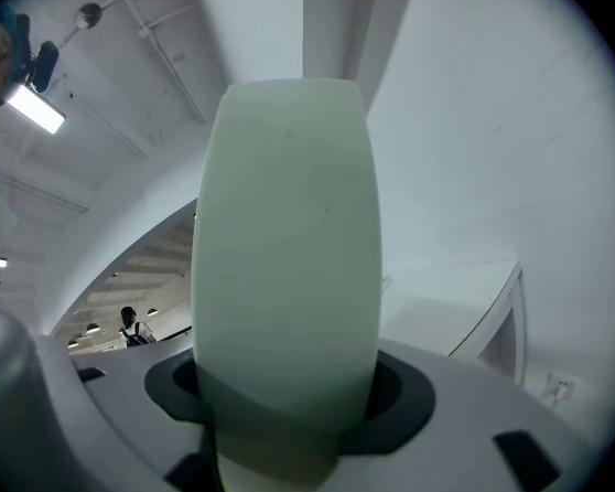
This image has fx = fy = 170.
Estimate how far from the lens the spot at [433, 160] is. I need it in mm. 372 mm
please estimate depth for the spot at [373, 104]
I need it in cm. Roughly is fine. 42 cm
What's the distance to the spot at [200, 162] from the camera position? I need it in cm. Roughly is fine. 150 cm
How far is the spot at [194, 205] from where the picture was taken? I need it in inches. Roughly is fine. 61 in
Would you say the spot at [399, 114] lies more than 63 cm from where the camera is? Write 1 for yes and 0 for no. 0
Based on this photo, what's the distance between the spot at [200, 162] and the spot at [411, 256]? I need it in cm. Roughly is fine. 205 cm
